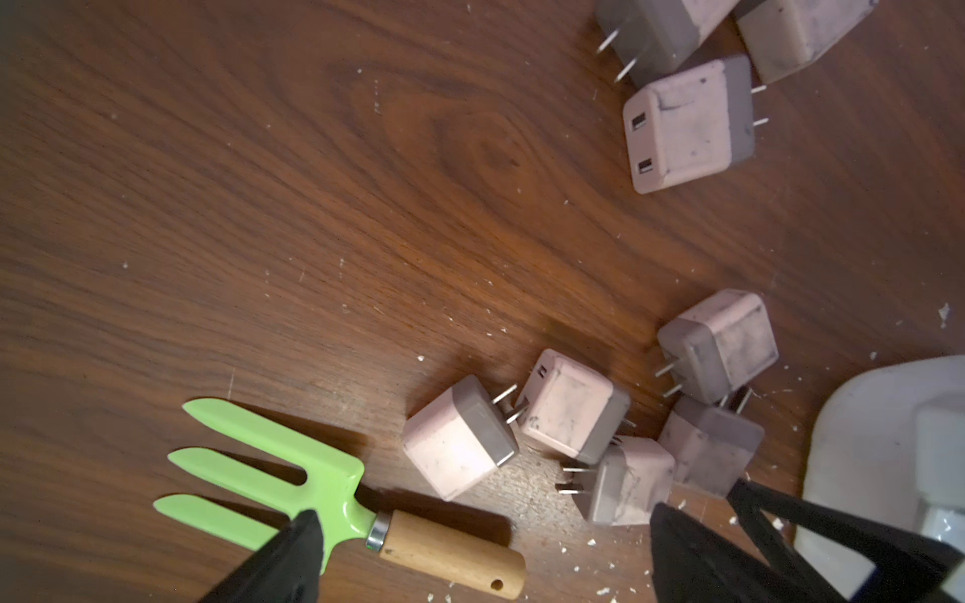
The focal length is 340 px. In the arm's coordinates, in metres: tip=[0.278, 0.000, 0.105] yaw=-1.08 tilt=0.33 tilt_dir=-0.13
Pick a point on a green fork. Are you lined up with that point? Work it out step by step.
Green fork: pixel (410, 541)
Spot straight below the gripper: (454, 403)
Gap right in the image ≈ -0.024 m
Gap up in the image ≈ -0.071 m
Image right, in the arm's axes = (cos(yaw), sin(yaw)) = (cos(-1.08), sin(-1.08)) = (0.471, -0.882)
Image up, in the arm's axes = (-sin(yaw), cos(yaw)) = (0.882, 0.471)
Move = gap right · image right + gap up · image up = -0.024 · (0.471, -0.882) + (-0.071) · (0.882, 0.471) = (-0.074, -0.012) m
Goal = tip + move = (0.278, 0.000) + (-0.074, -0.012) = (0.204, -0.012) m
Length of the move = √((-0.074)² + (-0.012)²) = 0.075 m
Lined up (within 0.02 m)? 0.075 ≥ 0.02, so no
